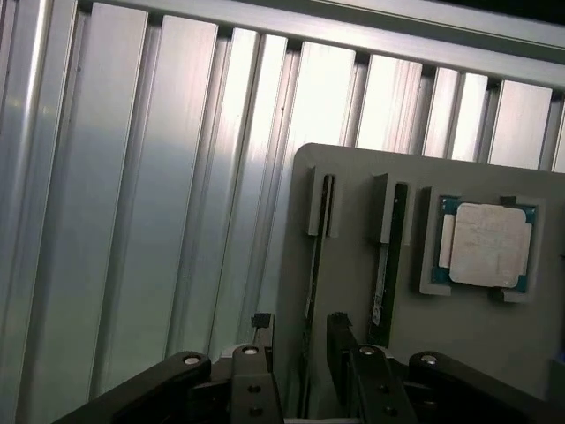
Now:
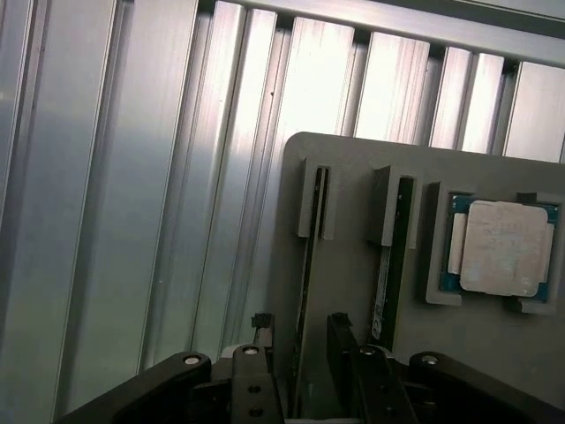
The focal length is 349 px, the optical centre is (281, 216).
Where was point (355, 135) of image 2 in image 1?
[356, 145]
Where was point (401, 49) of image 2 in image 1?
[397, 69]
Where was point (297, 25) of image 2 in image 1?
[305, 48]
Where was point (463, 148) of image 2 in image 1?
[453, 157]
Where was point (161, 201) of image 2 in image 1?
[185, 205]
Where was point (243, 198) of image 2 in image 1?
[257, 201]
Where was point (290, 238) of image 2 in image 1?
[299, 238]
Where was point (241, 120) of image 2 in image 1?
[256, 133]
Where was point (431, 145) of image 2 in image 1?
[424, 154]
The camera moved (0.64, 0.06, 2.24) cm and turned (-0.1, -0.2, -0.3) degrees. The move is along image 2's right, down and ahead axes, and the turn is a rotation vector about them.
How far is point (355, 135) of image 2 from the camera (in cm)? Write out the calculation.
In image 1: (356, 145)
Lens distortion: small
With the camera's turn undone = (356, 145) rotated by (0.1, 0.2, 0.3) degrees = (358, 145)
Parallax in y = 145 − 135 = 10 px
Pixels from centre = 145 − 216 = -71 px
Depth = (focal length × move down − pixels from centre × move ahead) / parallax = (349 × 0.06 − (-71) × 2.24) / 10 = (20.94 − (-159.04)) / 10 = 179.98 / 10 = 18.0 cm
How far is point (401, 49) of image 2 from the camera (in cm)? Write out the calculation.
In image 1: (397, 69)
Lens distortion: small
With the camera's turn undone = (397, 69) rotated by (0.1, 0.2, 0.3) degrees = (399, 69)
Parallax in y = 69 − 49 = 20 px
Pixels from centre = 69 − 216 = -147 px
Depth = (focal length × move down − pixels from centre × move ahead) / parallax = (349 × 0.06 − (-147) × 2.24) / 20 = (20.94 − (-329.28)) / 20 = 350.22 / 20 = 17.5 cm
